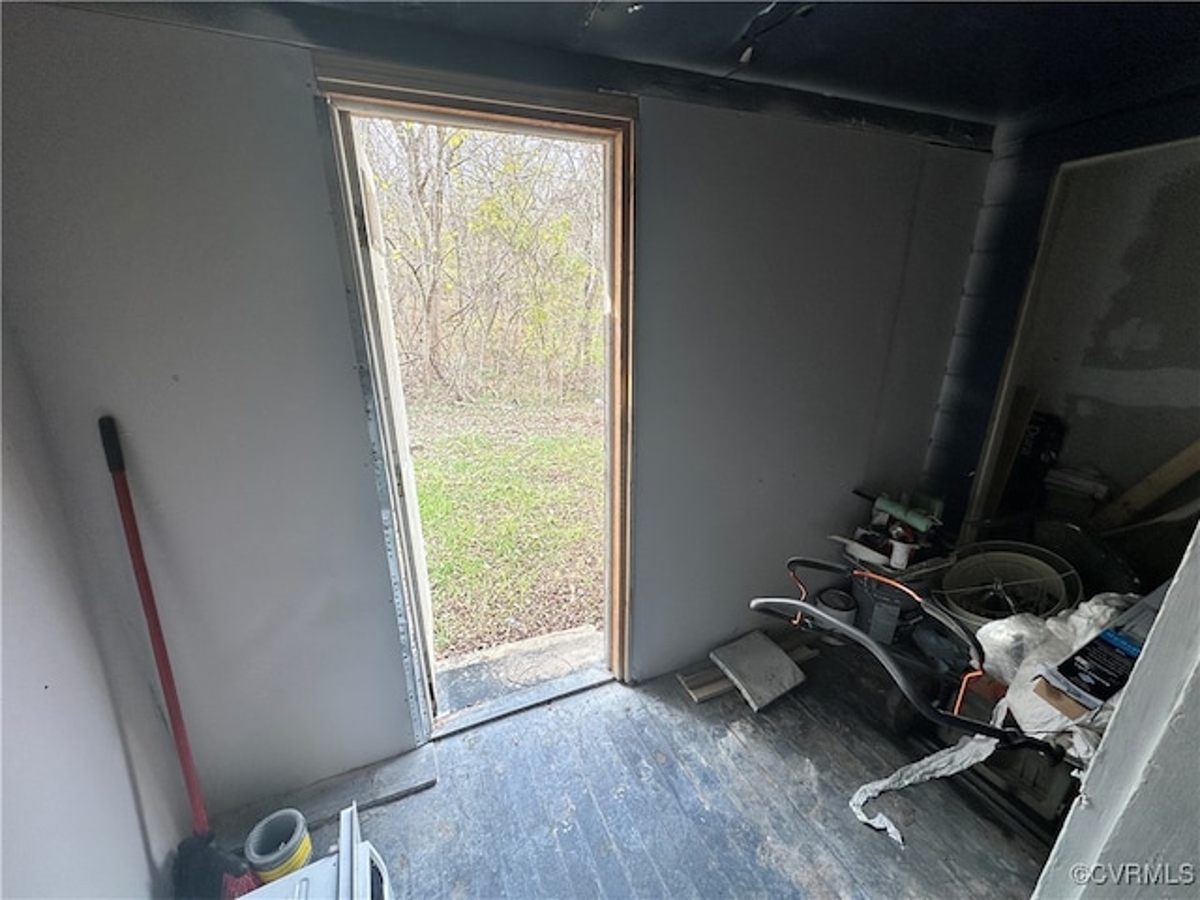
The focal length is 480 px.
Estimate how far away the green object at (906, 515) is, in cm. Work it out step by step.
Opposite edges: (876, 499), (935, 529)
Actual span: about 26.8 cm
Span in pixels = sqrt((935 - 876)^2 + (529 - 499)^2) = 66 px
Distance = focal length * actual span / span in pixels = 480 * 26.8 / 66 = 194.9 cm
